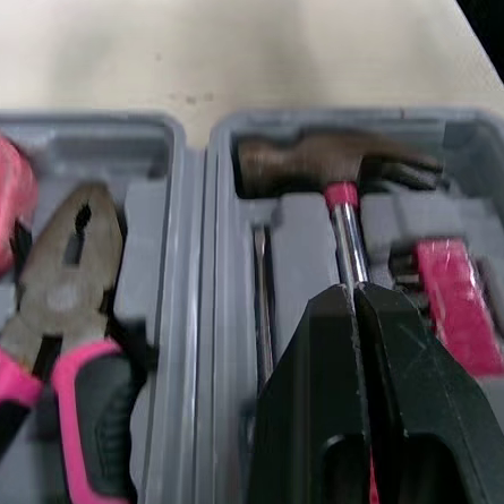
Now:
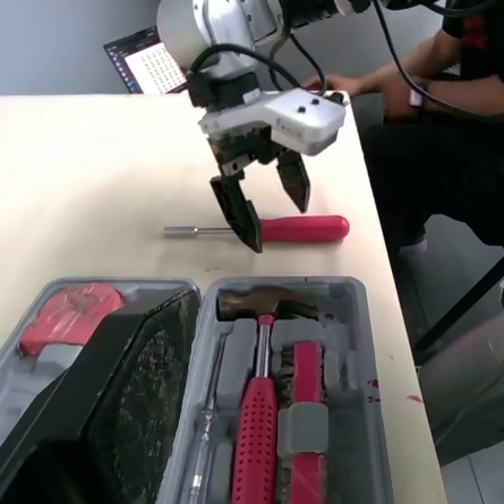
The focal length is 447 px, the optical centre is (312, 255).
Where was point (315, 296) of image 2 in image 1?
[423, 146]
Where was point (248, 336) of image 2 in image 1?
[317, 231]
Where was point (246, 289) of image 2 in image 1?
[287, 134]
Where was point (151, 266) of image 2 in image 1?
[77, 95]
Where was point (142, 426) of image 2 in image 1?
on the gripper
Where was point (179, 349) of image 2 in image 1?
on the gripper
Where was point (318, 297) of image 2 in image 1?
[429, 148]
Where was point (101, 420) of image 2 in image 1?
on the gripper
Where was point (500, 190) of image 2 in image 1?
out of view
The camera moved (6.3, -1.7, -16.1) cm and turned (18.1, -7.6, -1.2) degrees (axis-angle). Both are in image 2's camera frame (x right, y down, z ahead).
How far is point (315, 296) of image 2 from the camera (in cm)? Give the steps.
Same point in image 1: (423, 146)
Lens distortion: small
Without the rotation = (423, 146) rotated by (-18.1, 7.6, 1.2) degrees = (486, 291)
Shift in x = 486 - 315 = 171 px
Pixels from centre = 486 - 312 = 174 px
Depth = (focal length * move right - pixels from centre * move ahead) / shift = (447 * 6.3 - 174 * (-16.1)) / 171 = (2816.1 - (-2801.4)) / 171 = 5617.5 / 171 = 32.9 cm
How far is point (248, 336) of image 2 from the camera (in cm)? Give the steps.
Same point in image 1: (317, 231)
Lens distortion: small
Without the rotation = (317, 231) rotated by (-18.1, 7.6, 1.2) degrees = (377, 376)
Shift in x = 377 - 248 = 129 px
Pixels from centre = 377 - 312 = 65 px
Depth = (focal length * move right - pixels from centre * move ahead) / shift = (447 * 6.3 - 65 * (-16.1)) / 129 = (2816.1 - (-1046.5)) / 129 = 3862.6 / 129 = 29.9 cm
